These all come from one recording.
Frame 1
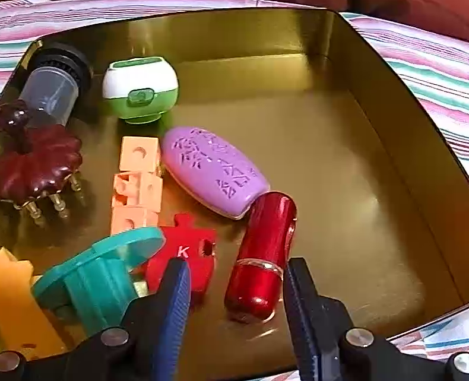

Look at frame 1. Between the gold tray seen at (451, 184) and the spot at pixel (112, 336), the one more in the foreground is the spot at pixel (112, 336).
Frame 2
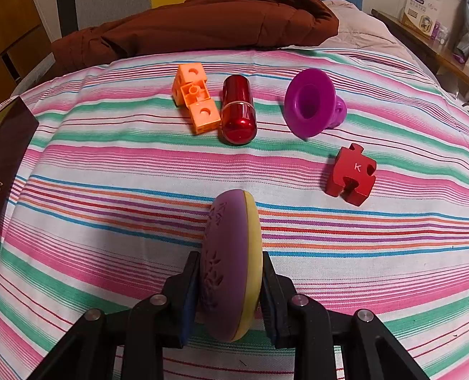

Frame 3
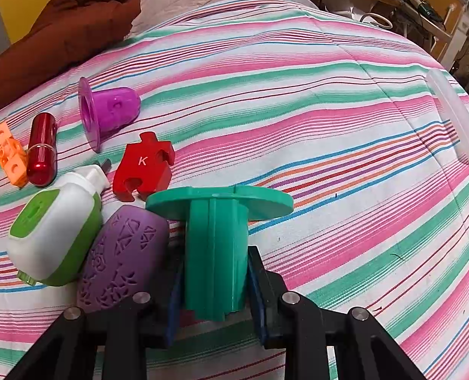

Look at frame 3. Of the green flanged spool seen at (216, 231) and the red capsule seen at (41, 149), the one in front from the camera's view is the green flanged spool.
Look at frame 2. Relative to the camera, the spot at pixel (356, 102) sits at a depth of 7.7 inches.
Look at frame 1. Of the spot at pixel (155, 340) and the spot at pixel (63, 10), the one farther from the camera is the spot at pixel (63, 10).
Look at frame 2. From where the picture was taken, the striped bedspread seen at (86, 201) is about 5.5 inches away.
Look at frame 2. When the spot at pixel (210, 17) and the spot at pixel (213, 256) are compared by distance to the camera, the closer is the spot at pixel (213, 256).
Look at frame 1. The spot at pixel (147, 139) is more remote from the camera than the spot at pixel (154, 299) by 3.8 inches.
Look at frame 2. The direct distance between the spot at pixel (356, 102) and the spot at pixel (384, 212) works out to 5.0 inches.
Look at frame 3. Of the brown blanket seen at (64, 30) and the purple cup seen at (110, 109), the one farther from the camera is the brown blanket.
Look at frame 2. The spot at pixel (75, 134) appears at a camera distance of 7.0 inches.
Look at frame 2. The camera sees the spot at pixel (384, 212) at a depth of 5.3 inches.
